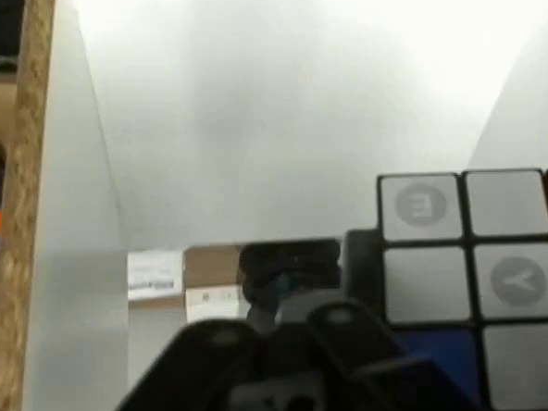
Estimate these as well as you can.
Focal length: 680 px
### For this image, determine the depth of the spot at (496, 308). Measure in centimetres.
It's roughly 13.8 centimetres from the lens.

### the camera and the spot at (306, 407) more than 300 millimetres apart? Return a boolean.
false

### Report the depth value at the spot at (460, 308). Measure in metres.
The spot at (460, 308) sits about 0.139 metres away.

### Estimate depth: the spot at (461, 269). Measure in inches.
Around 5.7 inches.

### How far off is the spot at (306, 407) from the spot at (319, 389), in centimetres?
Somewhere around 0.5 centimetres.

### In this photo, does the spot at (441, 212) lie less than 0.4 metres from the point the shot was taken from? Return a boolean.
true

